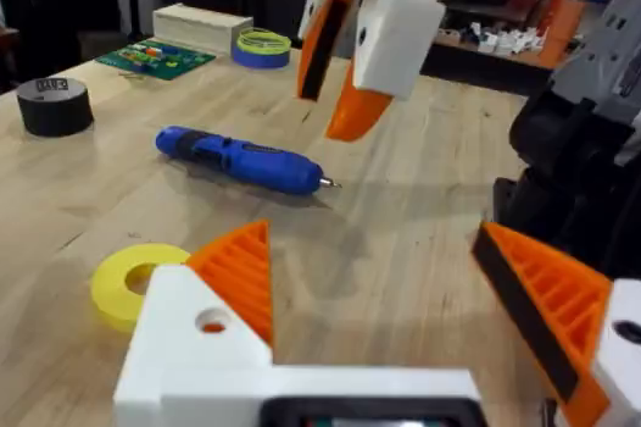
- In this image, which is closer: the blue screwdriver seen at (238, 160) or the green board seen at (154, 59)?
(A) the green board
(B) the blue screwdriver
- (B) the blue screwdriver
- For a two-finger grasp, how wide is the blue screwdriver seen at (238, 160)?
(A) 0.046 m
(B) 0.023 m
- (A) 0.046 m
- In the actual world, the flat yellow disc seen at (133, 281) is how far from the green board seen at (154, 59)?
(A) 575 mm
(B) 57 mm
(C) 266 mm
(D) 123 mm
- (A) 575 mm
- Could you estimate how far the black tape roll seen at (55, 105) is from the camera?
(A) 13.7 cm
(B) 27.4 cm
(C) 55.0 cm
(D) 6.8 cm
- (C) 55.0 cm
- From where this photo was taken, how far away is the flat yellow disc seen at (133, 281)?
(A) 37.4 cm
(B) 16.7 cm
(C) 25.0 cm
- (A) 37.4 cm
